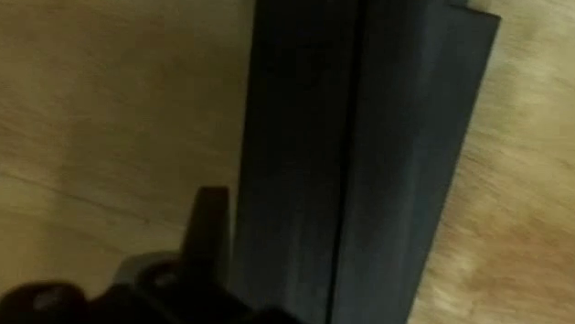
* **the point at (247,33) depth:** 25.1 cm
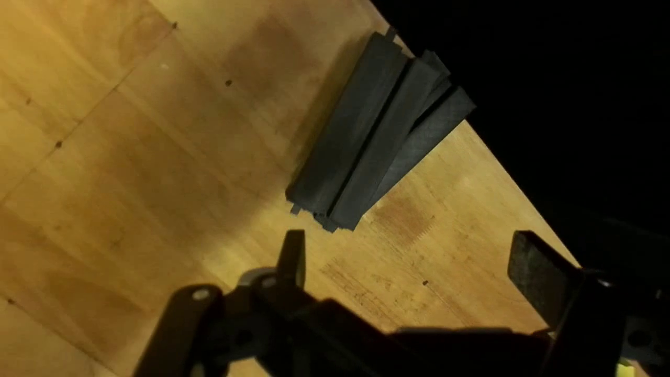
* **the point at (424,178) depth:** 40.7 cm
